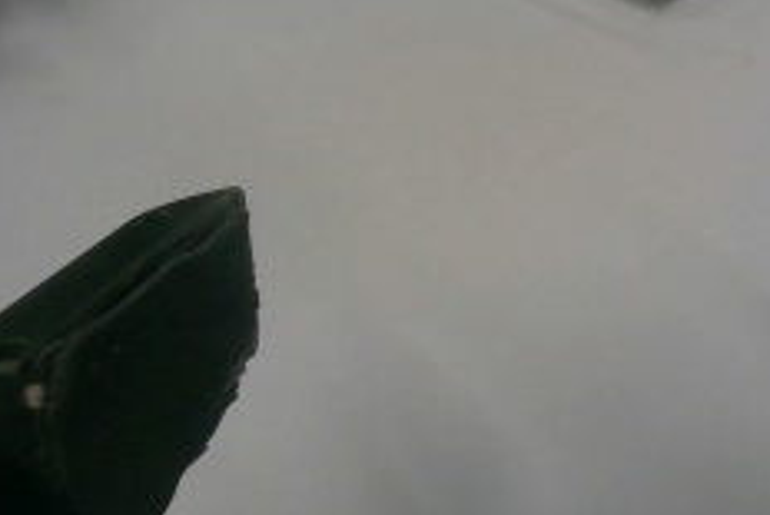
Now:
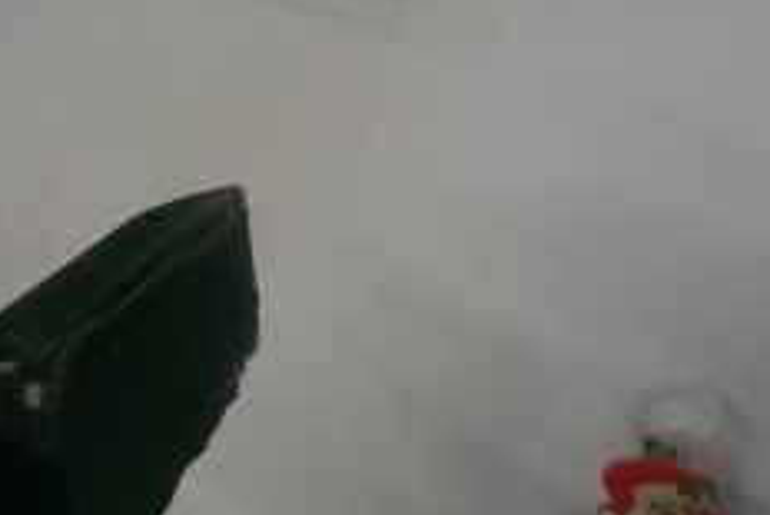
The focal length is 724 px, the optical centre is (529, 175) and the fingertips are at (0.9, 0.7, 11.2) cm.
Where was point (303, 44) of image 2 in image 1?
[562, 43]
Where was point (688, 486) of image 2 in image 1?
out of view
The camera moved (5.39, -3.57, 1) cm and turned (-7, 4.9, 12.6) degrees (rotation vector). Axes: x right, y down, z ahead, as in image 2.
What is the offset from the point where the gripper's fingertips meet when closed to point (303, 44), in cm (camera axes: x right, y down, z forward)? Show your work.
Same point in image 1: (562, 43)
Lens distortion: small
Without the rotation = (562, 43) rotated by (7, -4.9, -12.6) degrees = (460, -48)
Disparity in x = 460 - 303 = 157 px
Pixels from centre = 460 - 529 = -69 px
Depth = (focal length · move right - pixels from centre · move ahead) / disparity = (724 · 5.39 - (-69) · 1) / 157 = (3902.36 - (-69)) / 157 = 3971.36 / 157 = 25.3 cm
Right of the camera = (x - centre x) · depth / focal length = (303 - 529) · 25.3 / 724 = -7.9 cm
Down from the camera = (y - centre y) · depth / focal length = (44 - 175) · 25.3 / 724 = -4.6 cm
From the fingertips = (right, down, depth) - fingertips = (-7.9, -4.6, 25.3) - (0.9, 0.7, 11.2) = (-8.8, -5.3, 14.1) cm
Would closing now pinch that exact spot? no
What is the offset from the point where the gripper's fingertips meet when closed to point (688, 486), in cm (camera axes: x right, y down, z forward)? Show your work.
Same point in image 1: out of view, so can't triangulate
Depth ≈ 13.3 cm
Right of the camera = (x - centre x) · depth / focal length = (688 - 529) · 13.3 / 724 = 2.9 cm
Down from the camera = (y - centre y) · depth / focal length = (486 - 175) · 13.3 / 724 = 5.7 cm
From the fingertips = (right, down, depth) - fingertips = (2.9, 5.7, 13.3) - (0.9, 0.7, 11.2) = (2.0, 5.0, 2.1) cm
Would closing now pinch that exact spot? no
